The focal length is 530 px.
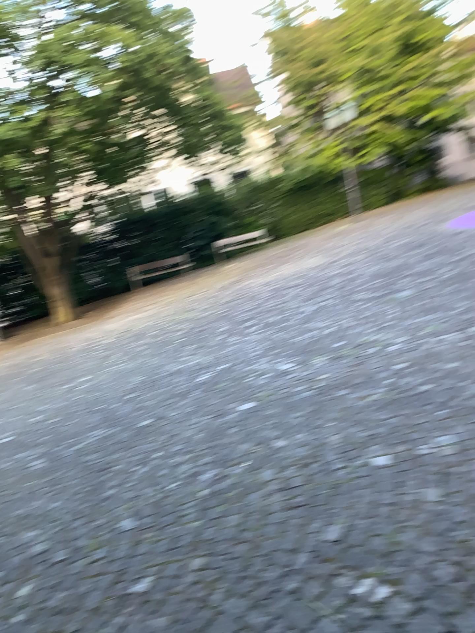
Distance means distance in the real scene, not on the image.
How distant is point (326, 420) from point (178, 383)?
2.08 meters

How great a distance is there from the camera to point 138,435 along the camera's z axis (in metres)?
3.93

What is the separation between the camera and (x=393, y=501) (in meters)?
2.21

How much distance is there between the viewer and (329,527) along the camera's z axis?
86.0 inches

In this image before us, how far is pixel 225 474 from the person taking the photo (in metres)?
2.92

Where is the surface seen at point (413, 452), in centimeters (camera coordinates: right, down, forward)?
(86, 69, 255)

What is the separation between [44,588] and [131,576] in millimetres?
445

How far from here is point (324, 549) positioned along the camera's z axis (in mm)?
2057

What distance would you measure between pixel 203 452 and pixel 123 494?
0.54m

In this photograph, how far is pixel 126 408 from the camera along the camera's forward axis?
15.4 ft

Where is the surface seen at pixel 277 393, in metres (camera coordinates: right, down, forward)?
(0.30, 0.62, 3.93)

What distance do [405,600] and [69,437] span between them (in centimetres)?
329

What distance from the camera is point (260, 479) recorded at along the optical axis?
2.76 metres

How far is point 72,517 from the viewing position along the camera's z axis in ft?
9.73

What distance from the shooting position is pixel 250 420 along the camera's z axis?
3.58 metres

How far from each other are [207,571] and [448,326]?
288cm

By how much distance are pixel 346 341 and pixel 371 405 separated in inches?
57.4

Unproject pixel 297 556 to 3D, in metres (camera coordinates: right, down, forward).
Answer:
(0.24, 0.97, 2.07)
